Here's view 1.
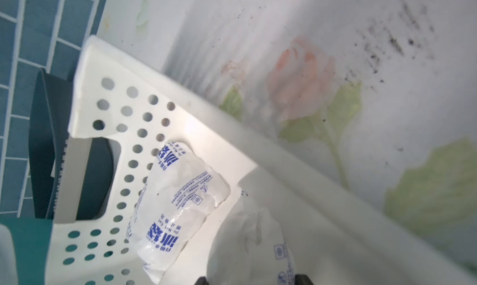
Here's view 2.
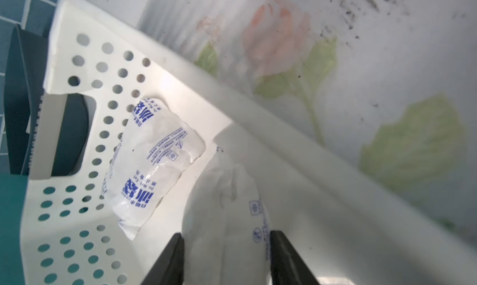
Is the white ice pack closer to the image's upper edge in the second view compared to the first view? yes
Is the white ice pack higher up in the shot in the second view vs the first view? yes
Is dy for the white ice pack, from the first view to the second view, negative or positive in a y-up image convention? positive
